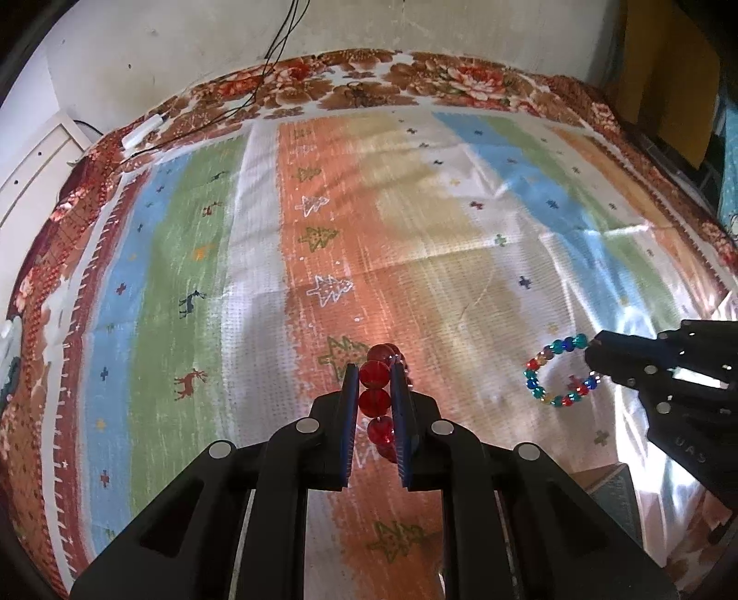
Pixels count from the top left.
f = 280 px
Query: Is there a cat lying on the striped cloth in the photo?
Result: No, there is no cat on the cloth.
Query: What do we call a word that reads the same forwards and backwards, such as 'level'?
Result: A palindrome
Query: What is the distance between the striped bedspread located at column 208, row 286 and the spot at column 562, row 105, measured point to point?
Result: around 1093mm
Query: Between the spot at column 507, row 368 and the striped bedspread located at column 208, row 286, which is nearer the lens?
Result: the spot at column 507, row 368
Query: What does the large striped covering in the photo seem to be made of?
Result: Woven fabric
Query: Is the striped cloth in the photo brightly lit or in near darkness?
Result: Brightly lit
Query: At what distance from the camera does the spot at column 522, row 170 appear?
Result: around 383mm
